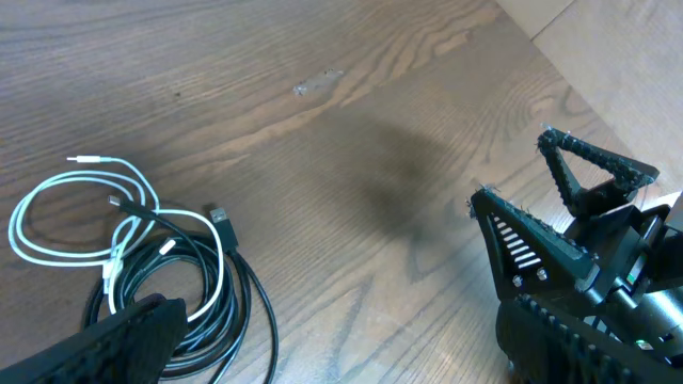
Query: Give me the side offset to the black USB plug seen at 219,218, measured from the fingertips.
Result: 112 mm to the left.
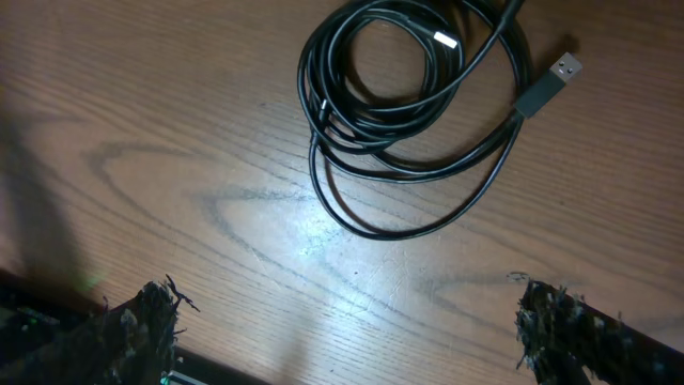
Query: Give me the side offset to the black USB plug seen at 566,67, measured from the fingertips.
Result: 129 mm to the right.
